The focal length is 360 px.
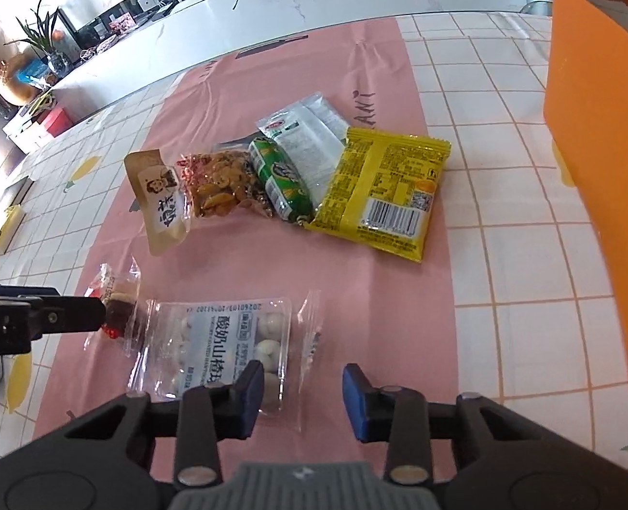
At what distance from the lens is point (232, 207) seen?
0.232 m

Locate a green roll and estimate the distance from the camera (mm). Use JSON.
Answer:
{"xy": [283, 181], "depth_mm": 221}

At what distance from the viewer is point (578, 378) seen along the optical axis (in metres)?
0.134

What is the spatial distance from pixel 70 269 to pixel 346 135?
27.4 centimetres

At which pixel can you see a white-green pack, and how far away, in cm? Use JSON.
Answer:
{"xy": [309, 130], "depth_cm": 26.8}

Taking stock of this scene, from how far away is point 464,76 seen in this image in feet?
0.914

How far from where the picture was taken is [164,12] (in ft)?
4.445

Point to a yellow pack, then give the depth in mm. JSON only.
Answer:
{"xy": [382, 187], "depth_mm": 204}

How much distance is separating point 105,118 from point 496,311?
1.879 feet

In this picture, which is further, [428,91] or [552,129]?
[428,91]

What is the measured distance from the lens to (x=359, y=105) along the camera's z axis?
0.945ft

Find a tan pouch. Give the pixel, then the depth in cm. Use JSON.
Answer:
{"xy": [160, 202], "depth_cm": 24.0}

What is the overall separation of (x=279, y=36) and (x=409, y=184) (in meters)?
1.588

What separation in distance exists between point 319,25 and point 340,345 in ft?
5.347

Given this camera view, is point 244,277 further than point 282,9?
No

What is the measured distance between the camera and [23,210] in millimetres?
404

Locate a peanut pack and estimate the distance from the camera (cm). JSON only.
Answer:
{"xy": [223, 185], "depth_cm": 23.1}

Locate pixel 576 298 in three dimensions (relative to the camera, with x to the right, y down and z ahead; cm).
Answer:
(14.1, 2.0, 15.5)

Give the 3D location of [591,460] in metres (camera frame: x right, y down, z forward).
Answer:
(0.055, 0.038, 0.046)

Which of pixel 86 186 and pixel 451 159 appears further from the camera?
pixel 86 186

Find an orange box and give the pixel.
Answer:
(619, 154)

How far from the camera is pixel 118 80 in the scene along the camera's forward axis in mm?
1587

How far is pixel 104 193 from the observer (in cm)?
34.0
